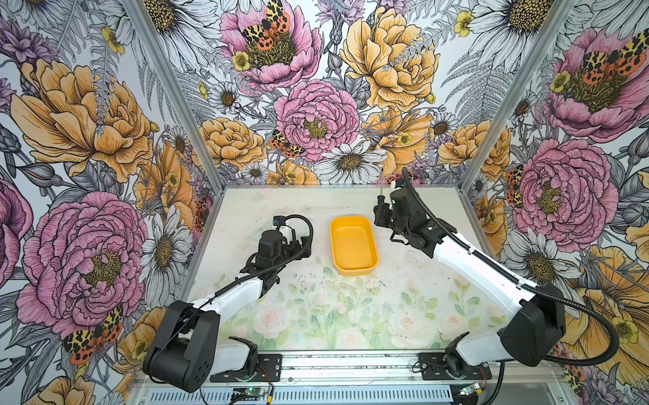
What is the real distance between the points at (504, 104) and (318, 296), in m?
0.978
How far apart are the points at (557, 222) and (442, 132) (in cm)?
51.2
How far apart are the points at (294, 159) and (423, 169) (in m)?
0.603
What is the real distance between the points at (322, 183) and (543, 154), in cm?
85.6
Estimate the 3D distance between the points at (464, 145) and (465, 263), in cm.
77.9
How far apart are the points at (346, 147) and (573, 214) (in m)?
0.783
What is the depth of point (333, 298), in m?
0.895
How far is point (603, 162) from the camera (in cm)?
63.9
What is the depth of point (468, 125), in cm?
103.5
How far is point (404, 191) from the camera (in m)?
0.626
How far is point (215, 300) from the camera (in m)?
0.496
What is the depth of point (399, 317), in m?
0.860
